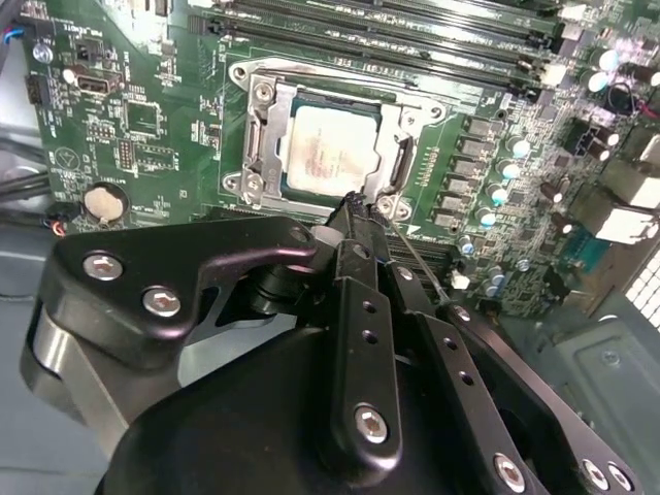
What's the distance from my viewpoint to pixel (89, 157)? Approximately 20.8cm
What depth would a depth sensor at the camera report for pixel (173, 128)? Approximately 20.0cm
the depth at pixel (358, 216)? Approximately 14.9cm
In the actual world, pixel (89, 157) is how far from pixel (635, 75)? Approximately 26.5cm
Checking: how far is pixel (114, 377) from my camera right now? Approximately 6.4cm
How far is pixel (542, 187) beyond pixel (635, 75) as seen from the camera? Approximately 3.2cm
